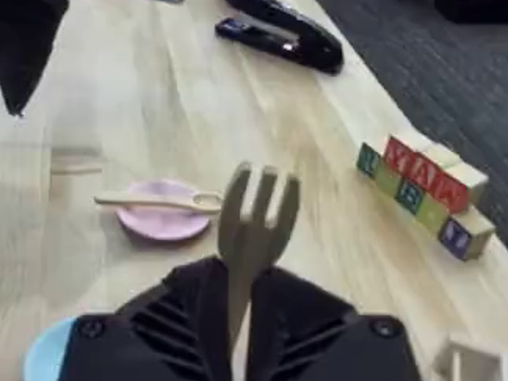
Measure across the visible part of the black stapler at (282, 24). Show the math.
Physical span ~ 5.8 cm
Opposite edges: (272, 53), (288, 9)
Span in pixels = sqrt((288 - 272)**2 + (53 - 9)**2) = 47 px
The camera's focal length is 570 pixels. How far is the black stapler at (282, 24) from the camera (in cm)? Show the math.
Depth = focal length * physical span / span in pixels = 570 * 5.8 / 47 = 70.3 cm
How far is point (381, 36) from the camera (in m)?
3.111
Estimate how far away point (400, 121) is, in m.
0.683
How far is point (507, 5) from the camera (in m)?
3.416
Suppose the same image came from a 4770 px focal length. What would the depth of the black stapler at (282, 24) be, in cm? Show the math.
Depth = focal length * physical span / span in pixels = 4770 * 5.8 / 47 = 588.6 cm
